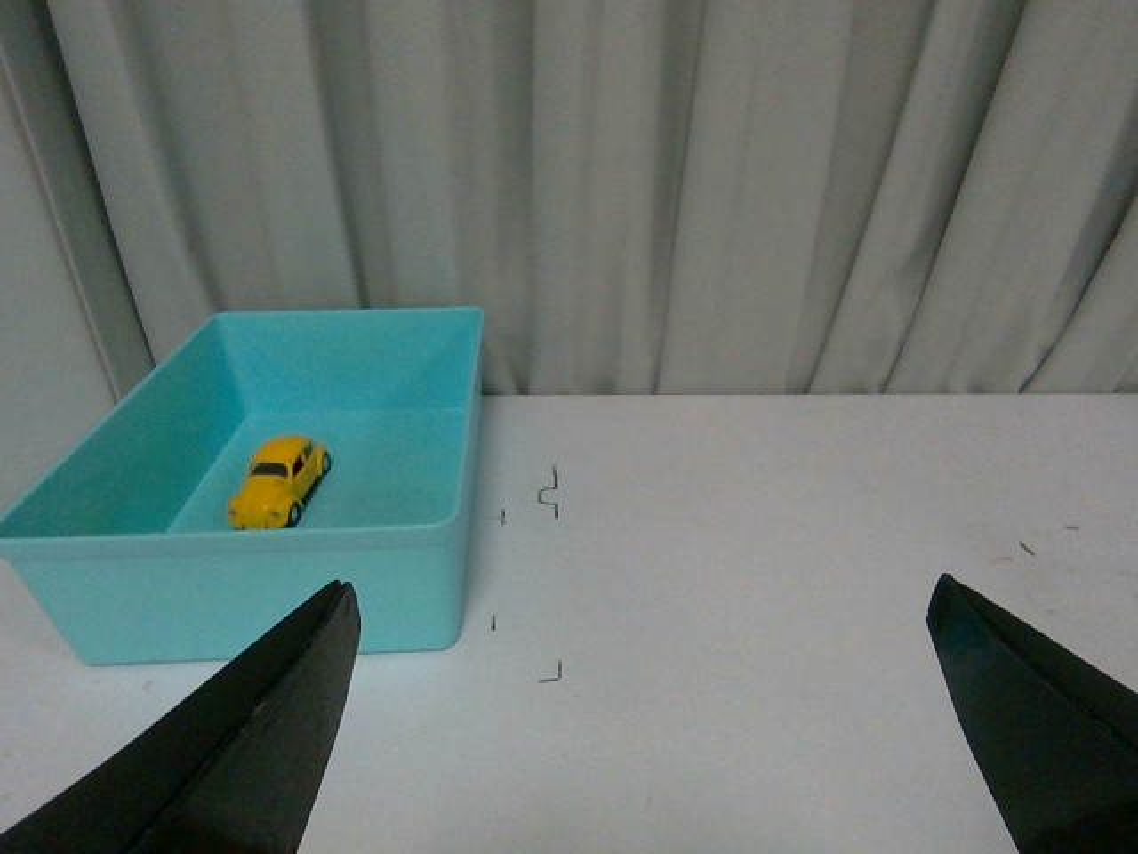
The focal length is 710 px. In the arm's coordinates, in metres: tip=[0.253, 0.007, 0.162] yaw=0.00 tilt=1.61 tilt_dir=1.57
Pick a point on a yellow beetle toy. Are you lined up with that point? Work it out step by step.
Yellow beetle toy: at (280, 484)
Where the gripper would land, going straight down: below the image
Gap right in the image ≈ -0.203 m
Gap up in the image ≈ 0.337 m
Image right, in the arm's axes = (cos(yaw), sin(yaw)) = (cos(0.00), sin(0.00)) = (1.000, 0.000)
Image up, in the arm's axes = (-sin(yaw), cos(yaw)) = (0.000, 1.000)
Move = gap right * image right + gap up * image up = -0.203 * (1.000, 0.000) + 0.337 * (0.000, 1.000) = (-0.203, 0.337) m
Goal = tip + move = (0.253, 0.007) + (-0.203, 0.337) = (0.050, 0.344) m
Length of the move = sqrt((-0.203)^2 + 0.337^2) = 0.393 m
Lined up (within 0.02 m)? 0.393 >= 0.02, so no
